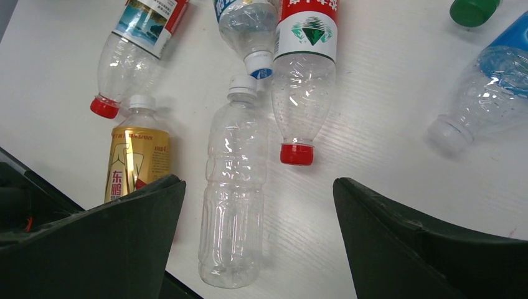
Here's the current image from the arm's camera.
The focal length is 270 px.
### If you swept your eyes down from the top edge of the picture, which of the white cap at (259, 59) or the bottle at (230, 255) would you come to first?
The white cap.

### If the items were listed from top to bottom as they appear in the image, would the red cap at (296, 152) come before the white cap at (259, 59)?
No.

